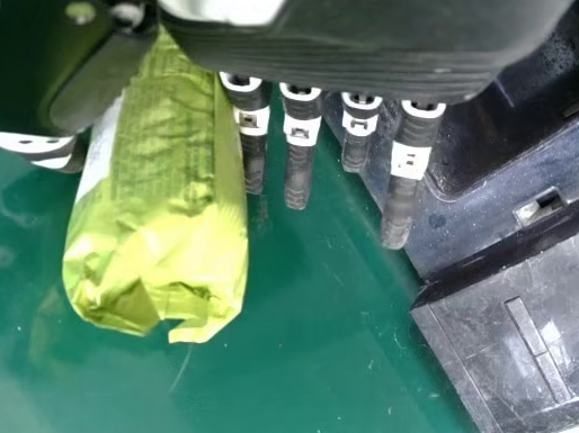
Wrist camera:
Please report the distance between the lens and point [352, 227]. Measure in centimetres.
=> Roughly 21.7 centimetres.
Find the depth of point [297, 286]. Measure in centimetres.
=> Roughly 17.7 centimetres.
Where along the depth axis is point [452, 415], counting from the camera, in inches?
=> Roughly 7.9 inches.
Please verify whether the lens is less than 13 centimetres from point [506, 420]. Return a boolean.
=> False
